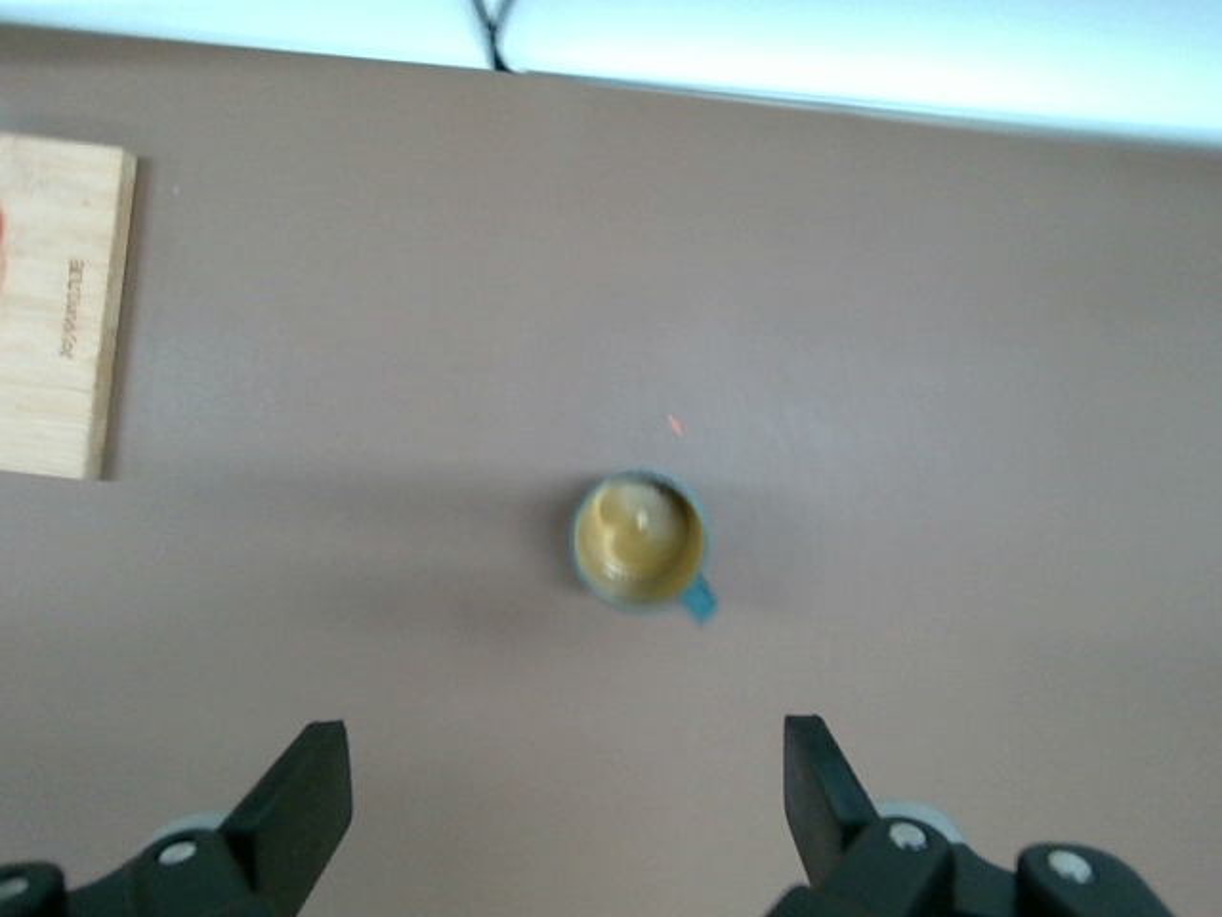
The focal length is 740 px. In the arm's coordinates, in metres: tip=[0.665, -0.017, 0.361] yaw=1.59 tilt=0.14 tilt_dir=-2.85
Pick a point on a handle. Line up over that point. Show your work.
Handle: at (701, 602)
Spot straight below the gripper: (615, 555)
Error right in the picture ≈ 0.060 m
Error up in the picture ≈ -0.033 m
Picture right, in the arm's axes = (cos(yaw), sin(yaw)) = (cos(1.59), sin(1.59)) = (-0.019, 1.000)
Picture up, in the arm's axes = (-sin(yaw), cos(yaw)) = (-1.000, -0.019)
Move = error right × picture right + error up × picture up = 0.060 × (-0.019, 1.000) + (-0.033) × (-1.000, -0.019) = (0.032, 0.061) m
New position = tip + move = (0.665, -0.017) + (0.032, 0.061) = (0.697, 0.044) m
Length of the move = √(0.032² + 0.061²) = 0.069 m
Lined up already (within 0.02 m)? 0.069 ≥ 0.02, so no
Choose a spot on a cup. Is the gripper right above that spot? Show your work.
Cup: at (638, 543)
Spot straight below the gripper: (615, 555)
Error right in the picture ≈ 0.017 m
Error up in the picture ≈ 0.009 m
Picture right, in the arm's axes = (cos(yaw), sin(yaw)) = (cos(1.59), sin(1.59)) = (-0.019, 1.000)
Picture up, in the arm's axes = (-sin(yaw), cos(yaw)) = (-1.000, -0.019)
Move = error right × picture right + error up × picture up = 0.017 × (-0.019, 1.000) + 0.009 × (-1.000, -0.019) = (-0.009, 0.017) m
New position = tip + move = (0.665, -0.017) + (-0.009, 0.017) = (0.656, 0.000) m
Length of the move = √((-0.009)² + 0.017²) = 0.019 m
Lined up (within 0.02 m)? 0.019 < 0.02, so yes
